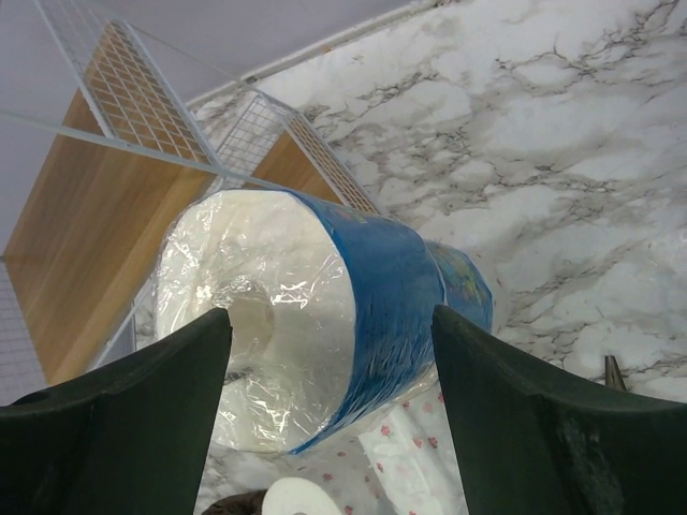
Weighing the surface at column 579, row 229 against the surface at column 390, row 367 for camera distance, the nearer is the surface at column 390, row 367.
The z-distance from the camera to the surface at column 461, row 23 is 44.8 cm.
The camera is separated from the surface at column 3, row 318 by 41.5 cm.
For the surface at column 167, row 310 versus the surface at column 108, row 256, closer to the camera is the surface at column 167, row 310.
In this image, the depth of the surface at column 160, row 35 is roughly 51.3 cm.
